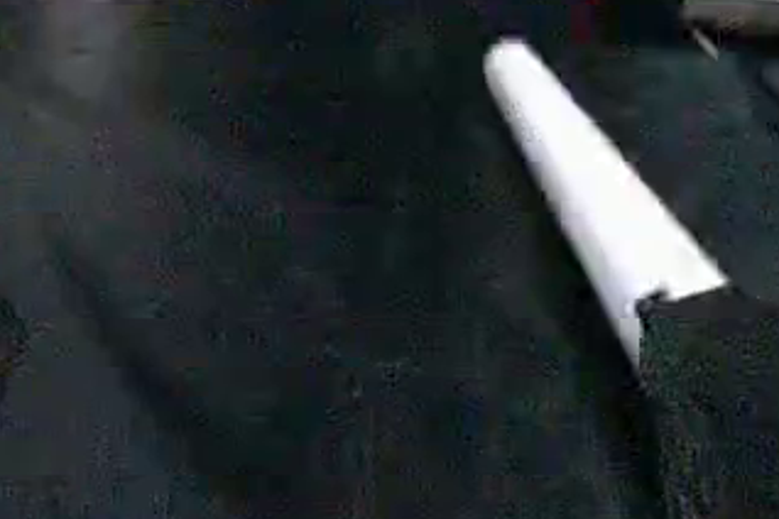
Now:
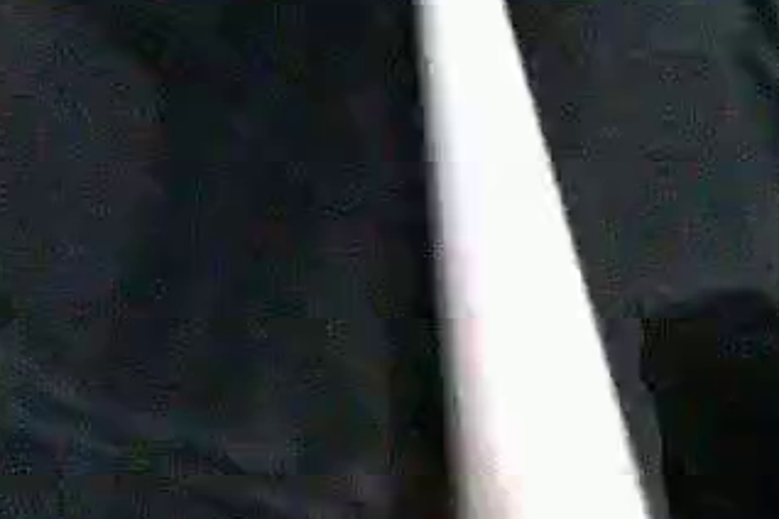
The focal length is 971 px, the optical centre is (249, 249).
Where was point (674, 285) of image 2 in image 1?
[763, 256]
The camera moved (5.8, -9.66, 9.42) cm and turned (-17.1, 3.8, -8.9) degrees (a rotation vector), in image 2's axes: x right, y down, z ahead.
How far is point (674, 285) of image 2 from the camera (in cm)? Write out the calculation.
In image 1: (763, 256)
Lens distortion: small
With the camera's turn undone = (763, 256) rotated by (17.1, -3.8, 8.9) degrees = (713, 40)
Parallax in y = 40 - 285 = -245 px
Pixels from centre = 40 - 249 = -209 px
Depth = (focal length * move down - pixels from centre * move ahead) / parallax = (971 * (-9.66) - (-209) * 9.42) / (-245) = (-9379.86 - (-1968.78)) / (-245) = -7411.08 / (-245) = 30.2 cm
